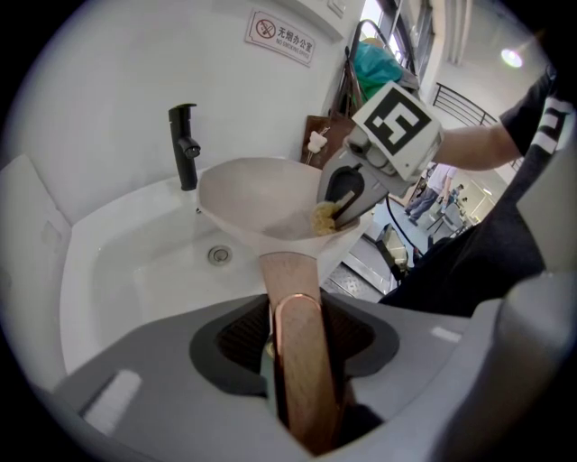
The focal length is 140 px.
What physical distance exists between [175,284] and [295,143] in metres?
0.634

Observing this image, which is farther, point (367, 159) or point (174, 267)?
point (174, 267)

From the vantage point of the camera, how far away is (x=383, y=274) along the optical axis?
35.76 inches

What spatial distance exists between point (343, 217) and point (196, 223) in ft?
1.065

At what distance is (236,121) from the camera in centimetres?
32.5

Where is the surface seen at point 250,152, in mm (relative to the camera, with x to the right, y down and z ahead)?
(-141, -269, 430)

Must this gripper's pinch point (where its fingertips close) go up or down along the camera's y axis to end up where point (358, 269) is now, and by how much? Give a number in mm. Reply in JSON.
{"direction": "down", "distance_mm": 232}

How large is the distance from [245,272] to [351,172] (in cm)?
28.9

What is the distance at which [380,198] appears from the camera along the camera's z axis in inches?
5.95

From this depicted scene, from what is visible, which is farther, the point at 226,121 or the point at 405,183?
the point at 226,121

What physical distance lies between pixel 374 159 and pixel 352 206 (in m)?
0.066

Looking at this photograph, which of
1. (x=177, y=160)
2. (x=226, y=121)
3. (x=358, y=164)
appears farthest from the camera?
(x=226, y=121)

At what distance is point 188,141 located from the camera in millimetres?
173

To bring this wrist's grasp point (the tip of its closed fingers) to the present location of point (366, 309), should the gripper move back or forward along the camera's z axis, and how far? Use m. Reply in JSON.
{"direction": "back", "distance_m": 0.050}

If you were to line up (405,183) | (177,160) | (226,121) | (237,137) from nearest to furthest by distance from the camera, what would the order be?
(405,183) → (177,160) → (226,121) → (237,137)

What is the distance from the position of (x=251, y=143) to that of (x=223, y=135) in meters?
0.106

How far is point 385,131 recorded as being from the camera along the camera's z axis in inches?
3.96

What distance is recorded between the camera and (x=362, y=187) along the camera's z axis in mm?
163

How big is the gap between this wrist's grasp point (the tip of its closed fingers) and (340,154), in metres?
0.180

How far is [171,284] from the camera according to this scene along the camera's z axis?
0.228 metres

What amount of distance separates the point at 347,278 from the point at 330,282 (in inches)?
5.36

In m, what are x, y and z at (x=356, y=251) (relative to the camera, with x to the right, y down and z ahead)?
(0.524, 0.173, 1.007)

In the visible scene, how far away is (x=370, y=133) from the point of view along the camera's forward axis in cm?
11.4

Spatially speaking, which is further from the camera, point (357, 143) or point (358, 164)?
point (358, 164)

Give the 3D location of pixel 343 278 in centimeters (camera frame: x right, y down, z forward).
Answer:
(34.6, 32.2, 83.1)

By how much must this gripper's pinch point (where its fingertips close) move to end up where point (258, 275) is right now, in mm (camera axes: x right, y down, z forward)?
(-82, 53, 189)

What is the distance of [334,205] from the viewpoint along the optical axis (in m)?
0.190
